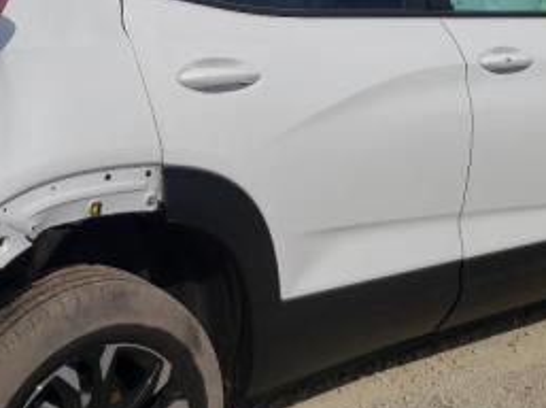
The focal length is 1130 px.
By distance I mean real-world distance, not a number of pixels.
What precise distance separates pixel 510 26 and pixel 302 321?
1.20 metres

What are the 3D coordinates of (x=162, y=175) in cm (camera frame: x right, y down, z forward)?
(-26, -7, 266)

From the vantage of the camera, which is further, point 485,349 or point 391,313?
point 485,349

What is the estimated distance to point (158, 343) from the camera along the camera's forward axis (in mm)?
2740

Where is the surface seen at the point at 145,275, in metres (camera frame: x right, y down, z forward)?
(-0.33, 0.18, 2.96)

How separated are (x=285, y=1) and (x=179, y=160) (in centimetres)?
61

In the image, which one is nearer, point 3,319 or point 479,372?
point 3,319

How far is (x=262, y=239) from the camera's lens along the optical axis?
293 centimetres

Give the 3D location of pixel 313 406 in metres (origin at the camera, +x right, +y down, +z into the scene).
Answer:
(0.13, 0.66, 3.83)

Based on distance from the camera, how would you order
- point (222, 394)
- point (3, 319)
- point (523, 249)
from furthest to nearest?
1. point (523, 249)
2. point (222, 394)
3. point (3, 319)

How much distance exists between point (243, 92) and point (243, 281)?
0.49m

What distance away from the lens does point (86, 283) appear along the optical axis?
103 inches

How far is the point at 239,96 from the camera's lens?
2.79m

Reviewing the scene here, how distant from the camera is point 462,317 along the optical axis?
3.72 m

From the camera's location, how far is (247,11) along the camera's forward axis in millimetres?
2891

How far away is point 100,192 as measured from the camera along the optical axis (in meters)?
2.55

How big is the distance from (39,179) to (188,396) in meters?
0.75

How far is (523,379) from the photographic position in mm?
4166

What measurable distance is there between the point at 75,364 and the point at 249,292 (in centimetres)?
54

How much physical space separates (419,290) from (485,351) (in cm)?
103

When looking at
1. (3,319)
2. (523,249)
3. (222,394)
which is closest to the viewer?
(3,319)

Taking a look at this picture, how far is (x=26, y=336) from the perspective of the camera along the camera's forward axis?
8.15 feet
